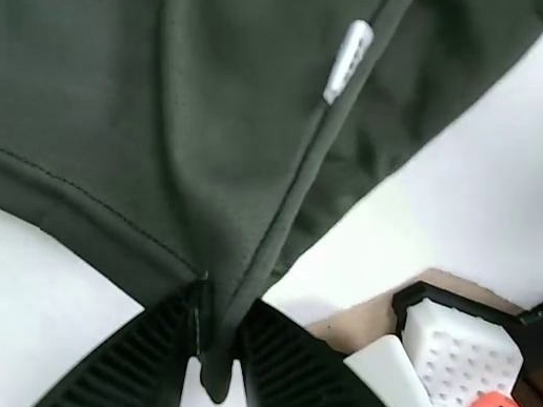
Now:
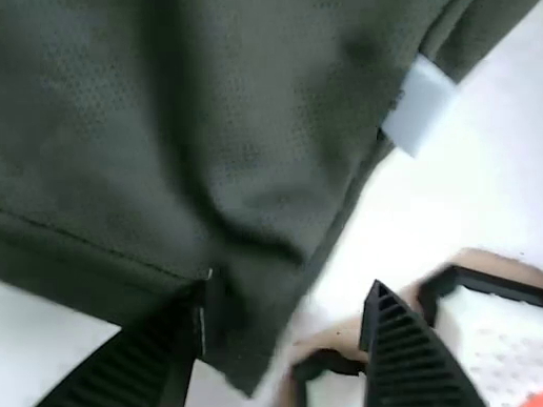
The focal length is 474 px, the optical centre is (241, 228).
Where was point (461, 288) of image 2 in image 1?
[427, 301]
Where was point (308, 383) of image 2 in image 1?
hidden
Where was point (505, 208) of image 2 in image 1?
[464, 241]
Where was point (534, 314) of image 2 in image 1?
[486, 328]
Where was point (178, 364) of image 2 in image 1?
on the gripper
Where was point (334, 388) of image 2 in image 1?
hidden
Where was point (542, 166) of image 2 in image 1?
[494, 212]
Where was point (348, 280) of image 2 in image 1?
[339, 284]
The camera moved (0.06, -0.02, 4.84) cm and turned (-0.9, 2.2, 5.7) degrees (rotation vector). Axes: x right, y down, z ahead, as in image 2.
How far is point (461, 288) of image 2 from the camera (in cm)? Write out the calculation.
Match in image 1: (427, 301)
Lens distortion: small
With the camera's turn undone = (427, 301) rotated by (0.9, -2.2, -5.7) degrees = (412, 275)
Disparity in x = 412 − 461 = -49 px
Pixels from centre = 412 − 241 = 171 px
Depth = (focal length × move right − pixels from centre × move ahead) ÷ disparity = (474 × 0.06 − 171 × 4.84) ÷ (-49) = (28.44 − 827.64) ÷ (-49) = -799.2 ÷ (-49) = 16.3 cm
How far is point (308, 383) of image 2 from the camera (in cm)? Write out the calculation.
Match in image 1: hidden, so can't triangulate
Depth by eye ≈ 17.7 cm
